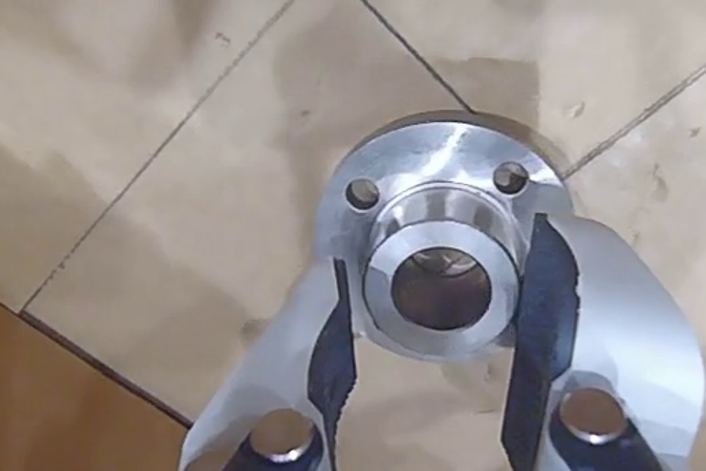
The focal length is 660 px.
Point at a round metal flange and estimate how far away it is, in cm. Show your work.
Pixel: (429, 210)
Opposite edges: (378, 342), (489, 116)
Size in the image = sqrt((489 - 378)**2 + (342 - 116)**2) = 252 px
Physical size ~ 5.0 cm
Distance = focal length * physical size / size in the image = 660 * 5.0 / 252 = 13.1 cm
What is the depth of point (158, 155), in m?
0.135
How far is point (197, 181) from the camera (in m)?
0.138
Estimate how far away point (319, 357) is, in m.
0.105
